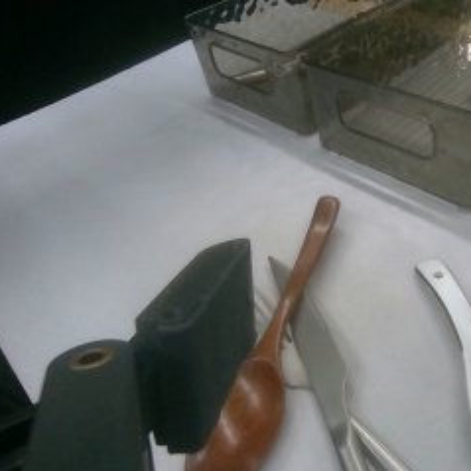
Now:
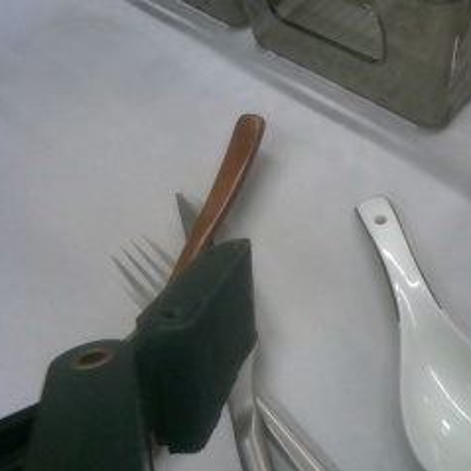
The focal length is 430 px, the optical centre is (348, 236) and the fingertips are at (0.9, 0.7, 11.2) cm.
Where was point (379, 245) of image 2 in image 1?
[439, 293]
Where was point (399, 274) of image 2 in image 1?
[458, 315]
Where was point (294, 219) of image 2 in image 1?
[365, 277]
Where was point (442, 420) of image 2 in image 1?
out of view
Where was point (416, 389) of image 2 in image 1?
out of view
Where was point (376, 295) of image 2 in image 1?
[439, 333]
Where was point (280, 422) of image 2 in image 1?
[371, 435]
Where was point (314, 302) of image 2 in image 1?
[388, 340]
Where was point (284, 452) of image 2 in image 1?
[375, 458]
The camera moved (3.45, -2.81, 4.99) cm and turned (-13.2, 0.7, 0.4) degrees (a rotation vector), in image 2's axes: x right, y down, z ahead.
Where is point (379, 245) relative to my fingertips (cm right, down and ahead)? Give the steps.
In image 1: (439, 293)
Lens distortion: small
Corrected for the turn = (439, 293) rotated by (13.2, -0.7, -0.4) degrees = (433, 193)
Shift in x = 433 - 379 = 54 px
Pixels from centre = 433 - 348 = 85 px
Depth = (focal length × move right - pixels from centre × move ahead) / shift = (430 × 3.45 - 85 × 4.99) / 54 = (1483.5 - 424.15) / 54 = 1059.35 / 54 = 19.6 cm
Right of the camera = (x - centre x) × depth / focal length = (379 - 348) × 19.6 / 430 = 1.4 cm
Down from the camera = (y - centre y) × depth / focal length = (245 - 236) × 19.6 / 430 = 0.4 cm
Offset = (right, down, depth) - fingertips = (1.4, 0.4, 19.6) - (0.9, 0.7, 11.2) = (0.5, -0.3, 8.4) cm
If I closed now, would that point be between the fingertips? no
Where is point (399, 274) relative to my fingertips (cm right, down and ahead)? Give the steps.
In image 1: (458, 315)
Lens distortion: small
Corrected for the turn = (458, 315) rotated by (13.2, -0.7, -0.4) degrees = (451, 214)
Shift in y = 214 - 274 = -60 px
Pixels from centre = 214 - 236 = -22 px
Depth = (focal length × move down - pixels from centre × move ahead) / shift = (430 × (-2.81) - (-22) × 4.99) / (-60) = (-1208.3 - (-109.78)) / (-60) = -1098.52 / (-60) = 18.3 cm
Right of the camera = (x - centre x) × depth / focal length = (399 - 348) × 18.3 / 430 = 2.2 cm
Down from the camera = (y - centre y) × depth / focal length = (274 - 236) × 18.3 / 430 = 1.6 cm
Offset = (right, down, depth) - fingertips = (2.2, 1.6, 18.3) - (0.9, 0.7, 11.2) = (1.3, 0.9, 7.1) cm
If I closed now, would that point be between the fingertips? no
